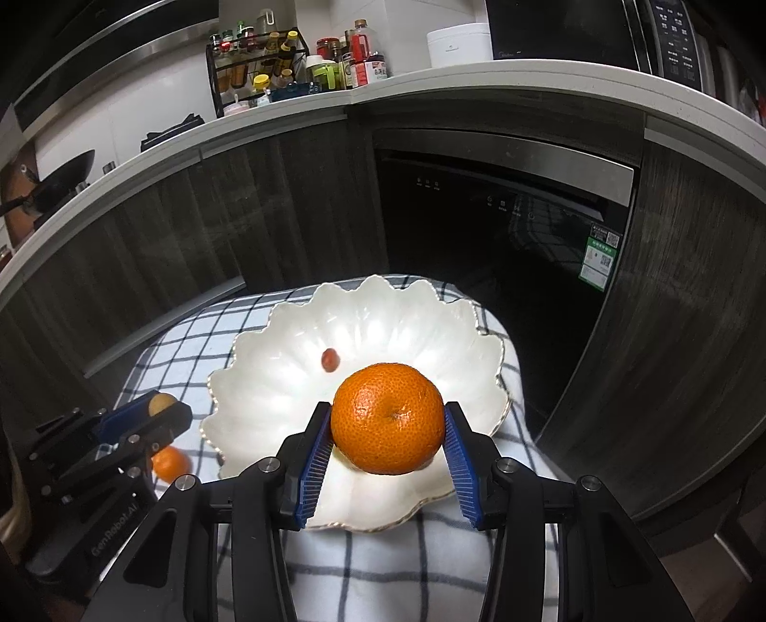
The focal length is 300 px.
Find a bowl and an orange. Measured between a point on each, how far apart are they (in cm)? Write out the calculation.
Bowl: at (272, 385), depth ≈ 31.5 cm
Orange: at (387, 417), depth ≈ 10.0 cm
Difference across the image ≈ 13.5 cm
Depth difference = 31.5 − 10.0 = 21.5 cm
Straight-line distance = √(difference across the image² + depth difference²) = √(13.5² + 21.5²) = 25.4 cm
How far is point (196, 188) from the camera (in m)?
0.492
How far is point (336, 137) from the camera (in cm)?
60.4
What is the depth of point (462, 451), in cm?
8.5
